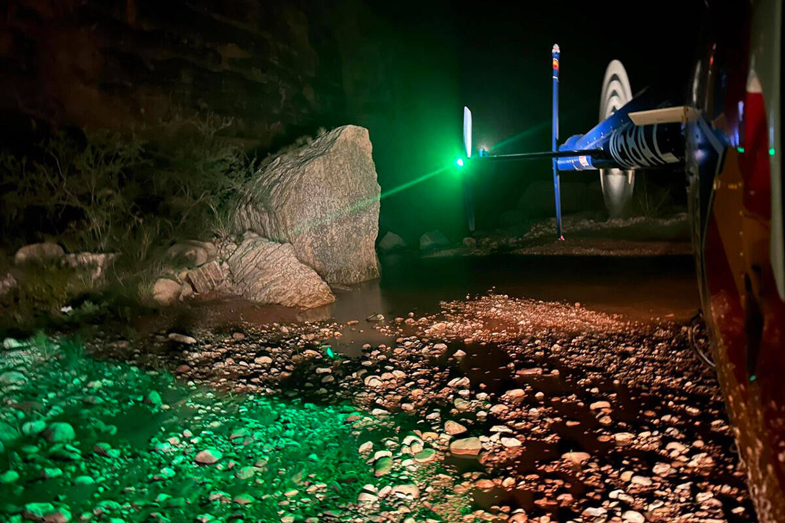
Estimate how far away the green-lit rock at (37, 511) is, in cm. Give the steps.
Edge pixels: (22, 510), (54, 511)
Physical span ≈ 15.1 cm
Span in the image = √((54 - 22)² + (511 - 510)²) = 32 px
Focal length ≈ 480 px
Depth = focal length · physical span / span in the image = 480 · 15.1 / 32 = 226.5 cm
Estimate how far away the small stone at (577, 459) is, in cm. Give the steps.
Edge pixels: (561, 456), (590, 457)
Physical span ≈ 16.6 cm
Span in the image = √((590 - 561)² + (457 - 456)²) = 29 px
Depth = focal length · physical span / span in the image = 480 · 16.6 / 29 = 274.8 cm
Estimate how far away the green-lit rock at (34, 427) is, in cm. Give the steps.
Edge pixels: (21, 430), (46, 425)
Physical span ≈ 15.6 cm
Span in the image = √((46 - 21)² + (430 - 425)²) = 25 px
Depth = focal length · physical span / span in the image = 480 · 15.6 / 25 = 299.5 cm
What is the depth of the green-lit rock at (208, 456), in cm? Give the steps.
Edge pixels: (195, 456), (222, 456)
Physical span ≈ 16.2 cm
Span in the image = 222 - 195 = 27 px
Depth = focal length · physical span / span in the image = 480 · 16.2 / 27 = 288.0 cm
